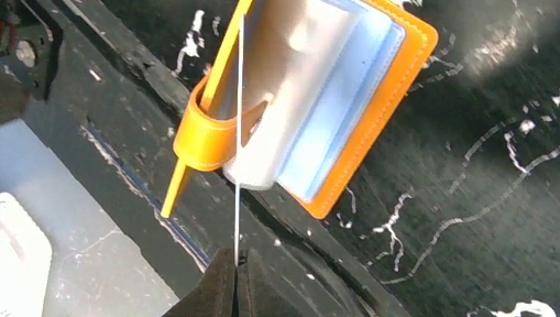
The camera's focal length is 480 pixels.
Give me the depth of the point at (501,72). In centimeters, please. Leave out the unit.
18.0
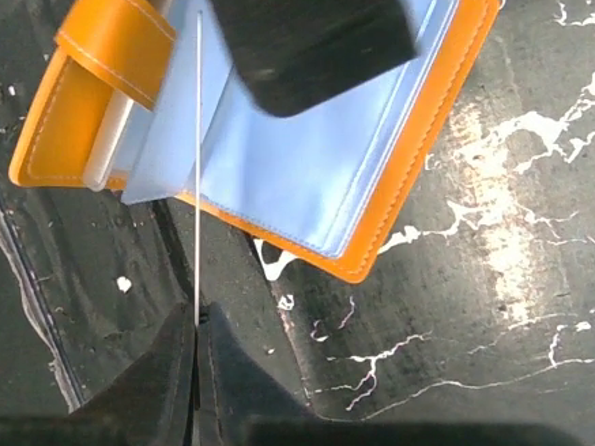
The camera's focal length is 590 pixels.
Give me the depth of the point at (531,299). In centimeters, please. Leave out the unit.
22.8
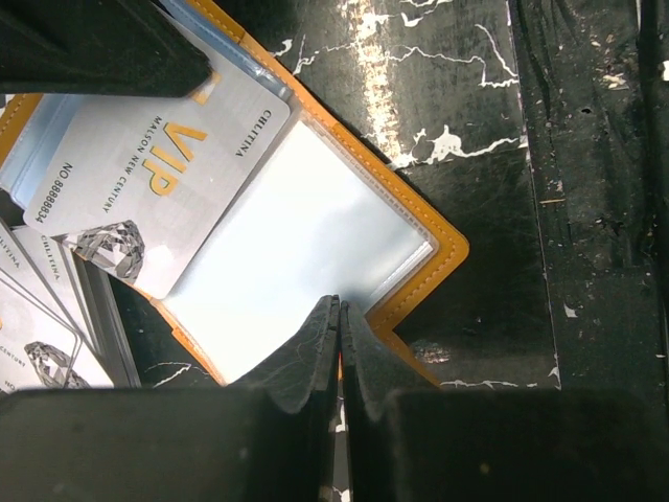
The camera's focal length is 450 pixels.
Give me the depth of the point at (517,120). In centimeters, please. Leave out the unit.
13.0
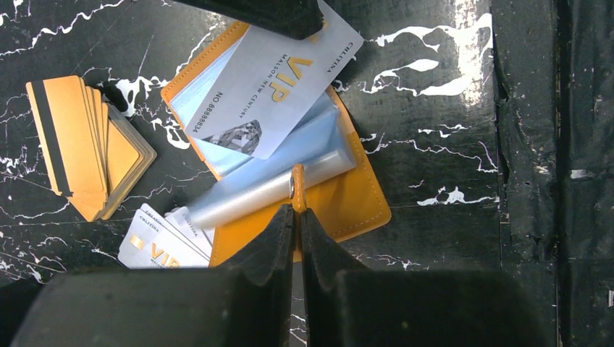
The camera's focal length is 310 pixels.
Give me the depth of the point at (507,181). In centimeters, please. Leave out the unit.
18.0
